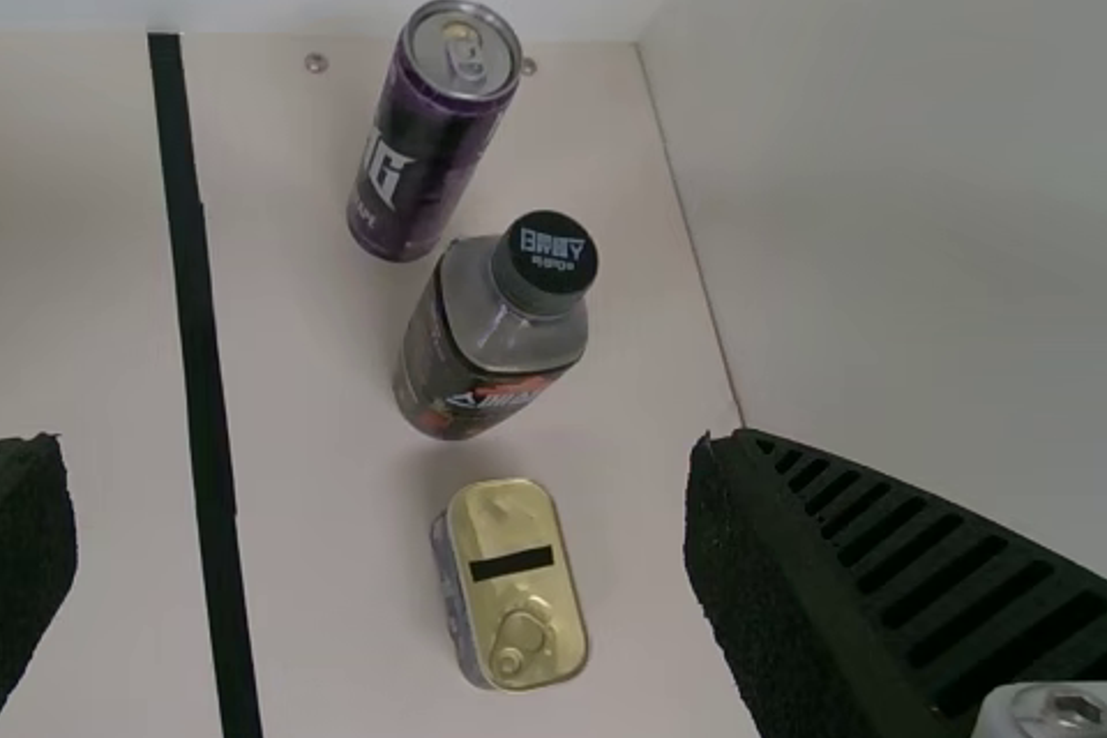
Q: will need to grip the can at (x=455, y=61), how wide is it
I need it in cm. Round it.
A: 5
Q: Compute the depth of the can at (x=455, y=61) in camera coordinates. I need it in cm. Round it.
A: 39
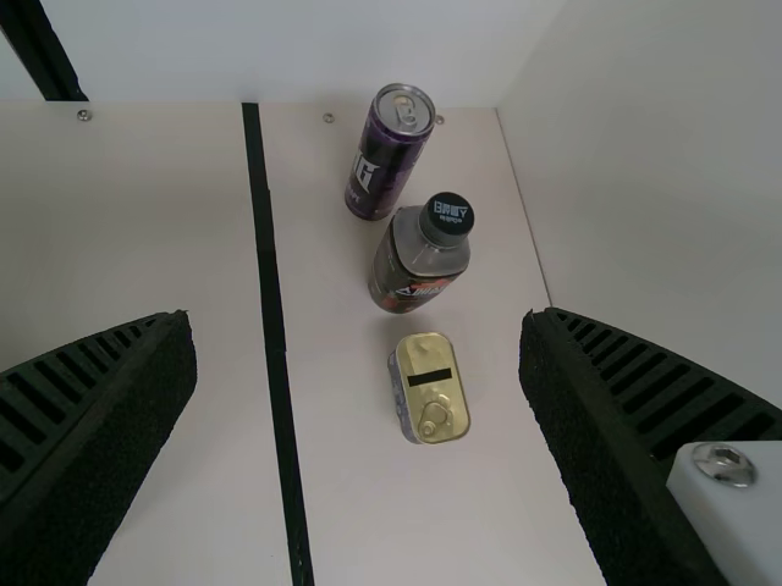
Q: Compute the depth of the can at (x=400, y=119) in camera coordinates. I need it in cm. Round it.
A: 40
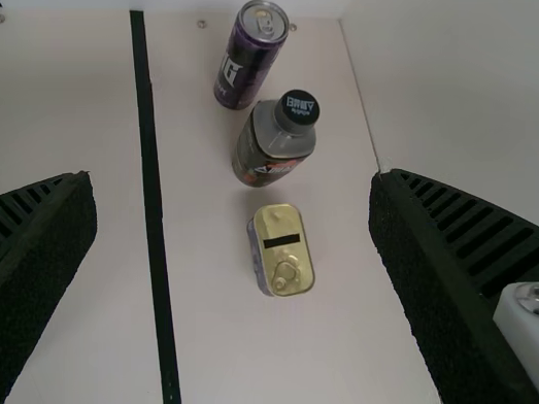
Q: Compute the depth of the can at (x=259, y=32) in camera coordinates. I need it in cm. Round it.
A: 41
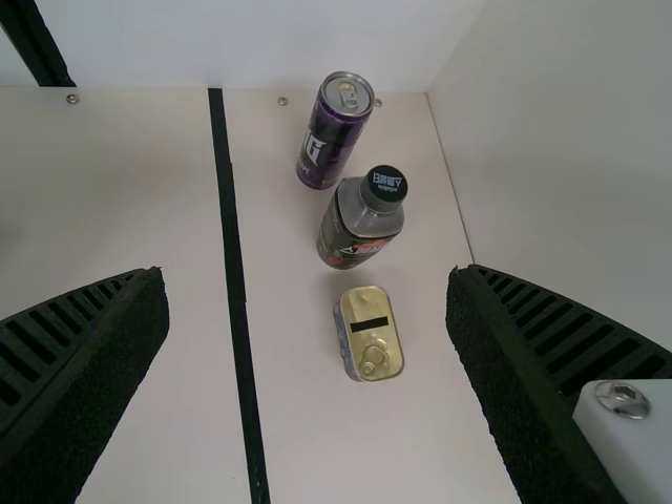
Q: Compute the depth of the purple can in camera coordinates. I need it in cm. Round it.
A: 40
